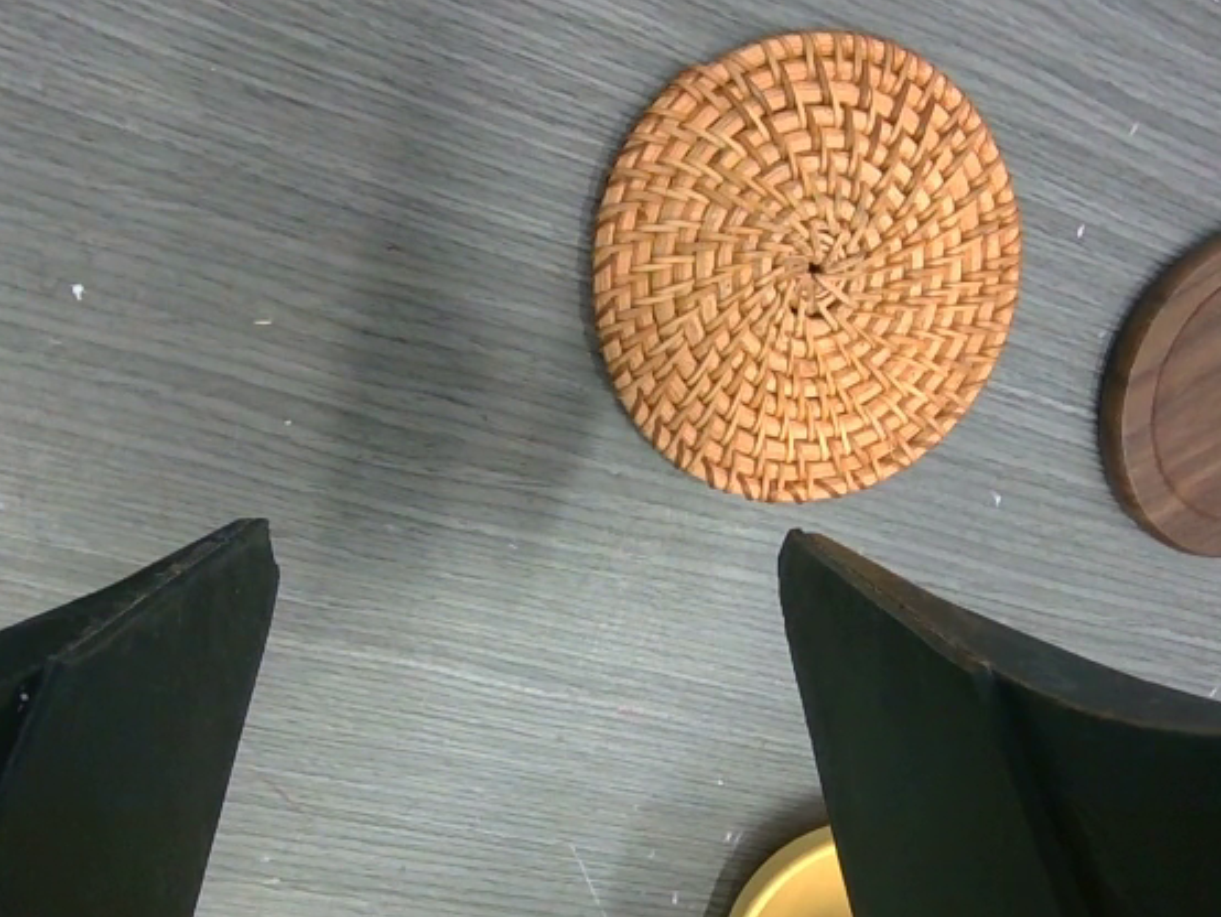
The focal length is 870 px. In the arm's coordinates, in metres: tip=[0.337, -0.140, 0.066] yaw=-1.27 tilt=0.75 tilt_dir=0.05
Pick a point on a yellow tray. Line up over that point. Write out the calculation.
Yellow tray: pixel (790, 904)
Where the gripper would land: (479, 483)
Gap right in the image ≈ 0.082 m
Gap up in the image ≈ -0.114 m
Image right, in the arm's axes = (cos(yaw), sin(yaw)) = (cos(-1.27), sin(-1.27)) = (0.296, -0.955)
Image up, in the arm's axes = (-sin(yaw), cos(yaw)) = (0.955, 0.296)
Move = gap right × image right + gap up × image up = 0.082 × (0.296, -0.955) + (-0.114) × (0.955, 0.296) = (-0.085, -0.112) m
Goal = tip + move = (0.337, -0.140) + (-0.085, -0.112) = (0.252, -0.252) m
Distance to move = √((-0.085)² + (-0.112)²) = 0.141 m
Lined up before the move (within 0.02 m)? 0.141 ≥ 0.02, so no
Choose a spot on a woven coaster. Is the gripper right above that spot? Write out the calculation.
Woven coaster: pixel (805, 281)
Where the gripper would land: (479, 483)
Gap right in the image ≈ 0.074 m
Gap up in the image ≈ 0.047 m
Image right, in the arm's axes = (cos(yaw), sin(yaw)) = (cos(-1.27), sin(-1.27)) = (0.296, -0.955)
Image up, in the arm's axes = (-sin(yaw), cos(yaw)) = (0.955, 0.296)
Move = gap right × image right + gap up × image up = 0.074 × (0.296, -0.955) + 0.047 × (0.955, 0.296) = (0.067, -0.057) m
Goal = tip + move = (0.337, -0.140) + (0.067, -0.057) = (0.404, -0.197) m
Distance to move = √(0.067² + (-0.057)²) = 0.088 m
Lined up (within 0.02 m)? 0.088 ≥ 0.02, so no
